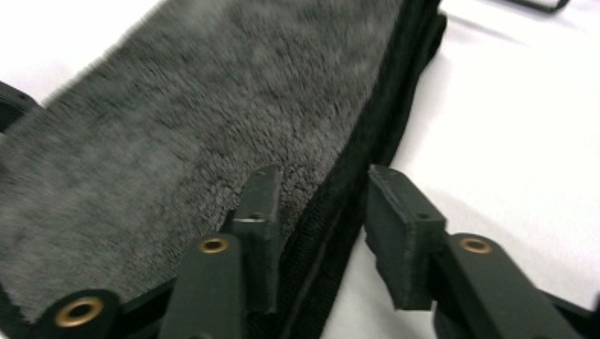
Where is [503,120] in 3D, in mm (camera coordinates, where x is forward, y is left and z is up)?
(136, -83, 20)

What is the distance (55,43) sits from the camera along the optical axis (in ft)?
0.717

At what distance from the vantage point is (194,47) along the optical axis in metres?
0.173

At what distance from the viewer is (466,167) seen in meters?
0.127

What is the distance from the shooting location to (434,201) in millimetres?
122

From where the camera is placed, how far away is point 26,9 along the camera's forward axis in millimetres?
248

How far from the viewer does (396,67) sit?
0.131 meters

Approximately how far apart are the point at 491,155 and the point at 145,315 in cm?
12.7

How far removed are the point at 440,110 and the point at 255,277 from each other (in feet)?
0.365

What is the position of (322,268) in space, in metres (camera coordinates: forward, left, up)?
(0.093, -0.006, -0.028)

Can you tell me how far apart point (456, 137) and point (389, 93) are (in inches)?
1.40

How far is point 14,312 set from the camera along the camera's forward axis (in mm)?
100

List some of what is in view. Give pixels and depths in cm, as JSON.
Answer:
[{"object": "towel", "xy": [203, 116], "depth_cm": 14.5}]

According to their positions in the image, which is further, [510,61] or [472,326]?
[510,61]

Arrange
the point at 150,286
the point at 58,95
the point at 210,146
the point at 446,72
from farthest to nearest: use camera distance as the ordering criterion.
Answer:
the point at 58,95, the point at 446,72, the point at 210,146, the point at 150,286

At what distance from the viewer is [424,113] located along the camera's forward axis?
0.470ft

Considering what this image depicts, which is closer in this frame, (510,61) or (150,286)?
(150,286)

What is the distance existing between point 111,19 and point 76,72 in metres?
0.051
